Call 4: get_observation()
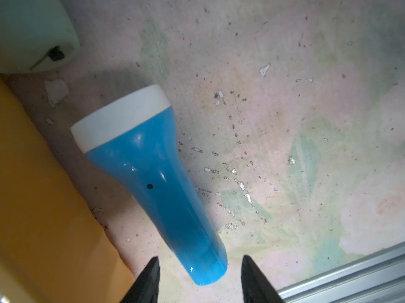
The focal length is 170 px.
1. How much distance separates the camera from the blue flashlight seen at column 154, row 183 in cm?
8.2
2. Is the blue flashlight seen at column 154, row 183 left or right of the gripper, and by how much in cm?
left by 2.2
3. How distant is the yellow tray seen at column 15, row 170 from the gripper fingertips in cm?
9.7
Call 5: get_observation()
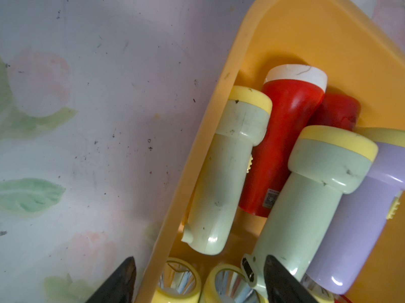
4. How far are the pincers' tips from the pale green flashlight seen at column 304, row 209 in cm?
7.6
